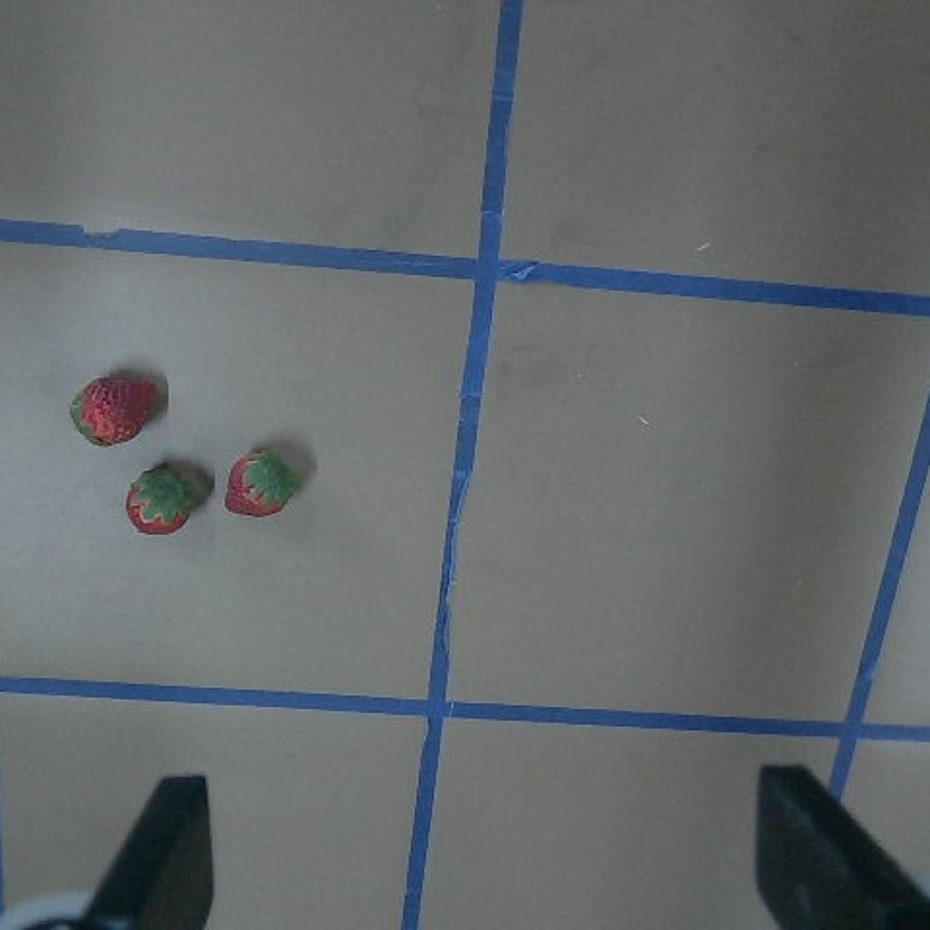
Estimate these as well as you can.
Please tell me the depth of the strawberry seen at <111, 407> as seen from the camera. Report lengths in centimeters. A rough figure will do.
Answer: The camera is 41 centimeters from the strawberry seen at <111, 407>.
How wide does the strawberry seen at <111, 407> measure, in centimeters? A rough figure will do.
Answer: Close to 4 centimeters.
